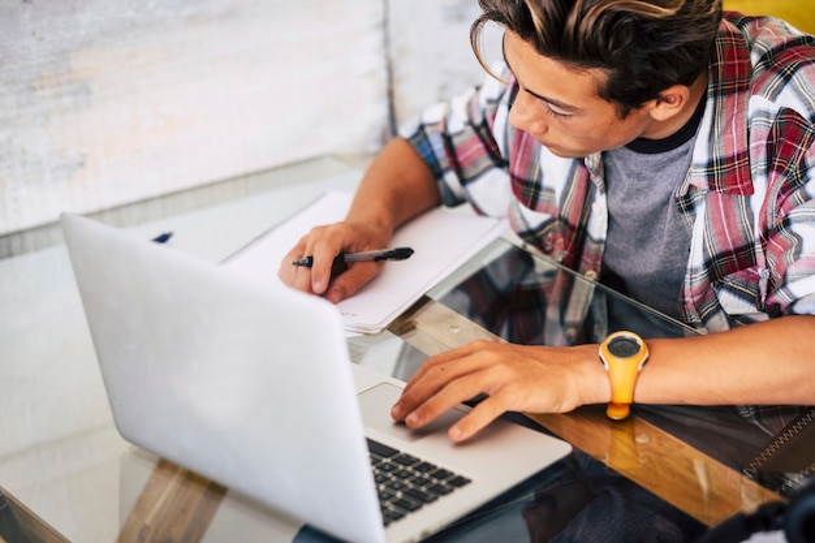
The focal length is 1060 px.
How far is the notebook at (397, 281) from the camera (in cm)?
147.4
